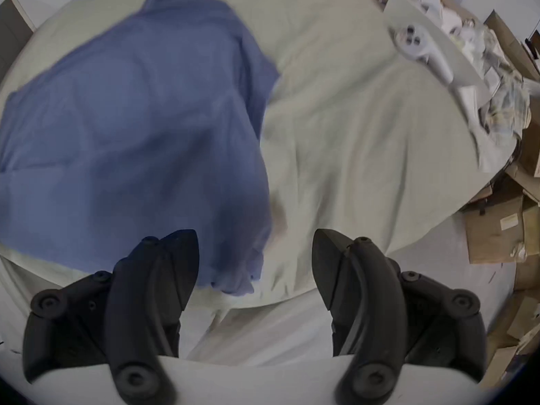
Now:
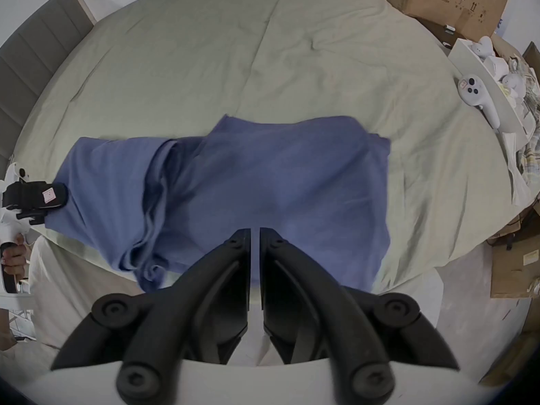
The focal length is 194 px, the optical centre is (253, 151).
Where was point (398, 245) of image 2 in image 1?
[293, 239]
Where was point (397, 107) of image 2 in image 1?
[297, 61]
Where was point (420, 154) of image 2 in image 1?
[327, 115]
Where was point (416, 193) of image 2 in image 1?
[318, 167]
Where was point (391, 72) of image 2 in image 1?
[297, 25]
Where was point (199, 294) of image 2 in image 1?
on the gripper
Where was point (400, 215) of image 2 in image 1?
[291, 199]
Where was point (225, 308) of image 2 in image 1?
on the gripper
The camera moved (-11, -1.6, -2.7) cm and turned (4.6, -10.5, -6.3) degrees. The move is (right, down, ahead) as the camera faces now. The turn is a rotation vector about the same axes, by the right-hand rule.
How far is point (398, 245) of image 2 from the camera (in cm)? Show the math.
Match in image 1: (293, 239)
Lens distortion: too large to triangulate
Depth by eye ≈ 15.4 cm
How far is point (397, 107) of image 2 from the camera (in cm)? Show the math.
Match in image 1: (297, 61)
Lens distortion: too large to triangulate
Depth by eye ≈ 22.6 cm
